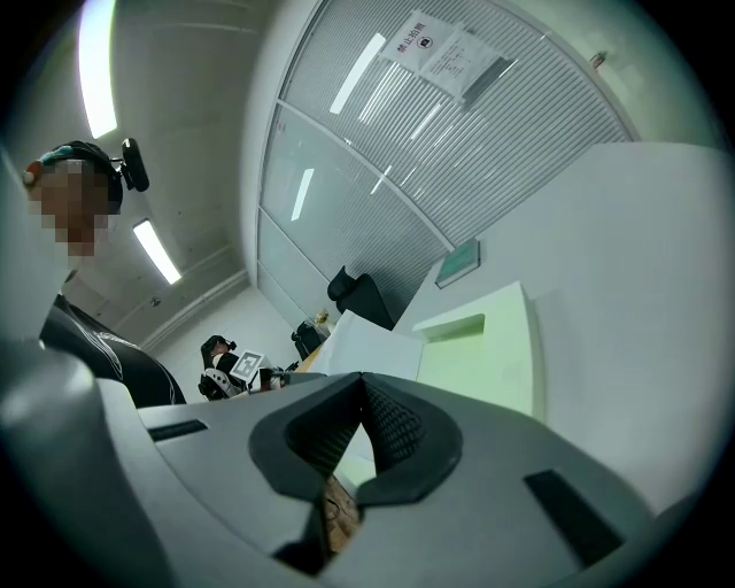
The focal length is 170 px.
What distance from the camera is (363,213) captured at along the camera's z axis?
109.1 centimetres

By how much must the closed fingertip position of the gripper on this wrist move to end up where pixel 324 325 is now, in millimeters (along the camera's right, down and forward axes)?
(-431, 314, 1666)

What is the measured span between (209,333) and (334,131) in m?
3.95

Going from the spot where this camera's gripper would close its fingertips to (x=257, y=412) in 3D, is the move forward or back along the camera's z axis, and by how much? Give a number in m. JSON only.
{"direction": "back", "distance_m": 0.050}

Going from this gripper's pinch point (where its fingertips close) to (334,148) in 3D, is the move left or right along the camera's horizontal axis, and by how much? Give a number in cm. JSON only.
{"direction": "left", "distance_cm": 19.3}

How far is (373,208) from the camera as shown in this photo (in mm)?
1034

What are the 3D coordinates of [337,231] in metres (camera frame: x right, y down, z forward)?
(-0.228, -0.464, 1.309)

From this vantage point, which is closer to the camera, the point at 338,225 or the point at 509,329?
the point at 509,329

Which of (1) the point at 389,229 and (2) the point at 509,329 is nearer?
(2) the point at 509,329

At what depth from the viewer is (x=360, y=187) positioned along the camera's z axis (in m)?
1.00

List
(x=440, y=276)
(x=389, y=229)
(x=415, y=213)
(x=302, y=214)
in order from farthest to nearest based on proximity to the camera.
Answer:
(x=302, y=214) > (x=389, y=229) > (x=415, y=213) > (x=440, y=276)

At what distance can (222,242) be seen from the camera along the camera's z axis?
3073 mm

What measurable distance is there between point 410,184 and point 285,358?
3.63 metres

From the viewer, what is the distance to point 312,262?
172.4 cm

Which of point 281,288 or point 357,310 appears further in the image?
point 281,288

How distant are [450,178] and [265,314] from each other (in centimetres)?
384.0

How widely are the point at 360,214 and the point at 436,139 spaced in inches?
25.25

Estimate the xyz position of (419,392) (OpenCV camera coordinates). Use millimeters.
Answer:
(26, 50, 76)

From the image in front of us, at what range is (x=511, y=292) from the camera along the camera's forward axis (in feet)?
0.72

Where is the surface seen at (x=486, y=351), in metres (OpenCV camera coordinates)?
(0.145, 0.074, 0.180)

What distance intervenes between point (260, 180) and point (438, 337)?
2047 mm

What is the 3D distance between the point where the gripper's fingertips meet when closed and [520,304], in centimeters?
22.9

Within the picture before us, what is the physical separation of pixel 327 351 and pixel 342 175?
1.10 m

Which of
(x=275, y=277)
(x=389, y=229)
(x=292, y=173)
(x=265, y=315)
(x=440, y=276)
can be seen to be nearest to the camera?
(x=440, y=276)

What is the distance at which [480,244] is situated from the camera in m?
0.62

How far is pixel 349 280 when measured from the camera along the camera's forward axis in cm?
126.9

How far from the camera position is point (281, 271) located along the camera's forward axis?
226.3 cm
